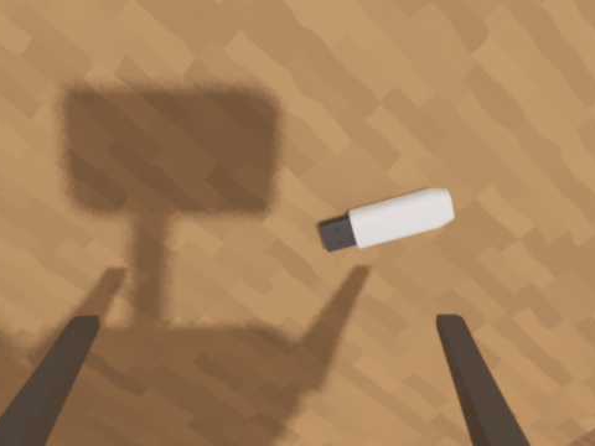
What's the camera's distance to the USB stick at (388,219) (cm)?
Close to 21 cm.
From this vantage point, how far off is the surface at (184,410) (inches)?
Close to 10 in.
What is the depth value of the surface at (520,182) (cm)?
The surface at (520,182) sits about 21 cm away.
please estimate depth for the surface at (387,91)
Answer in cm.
I'd say 19 cm.
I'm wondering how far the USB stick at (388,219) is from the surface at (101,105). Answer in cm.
roughly 11 cm
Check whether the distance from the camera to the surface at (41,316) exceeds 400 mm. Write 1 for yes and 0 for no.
0
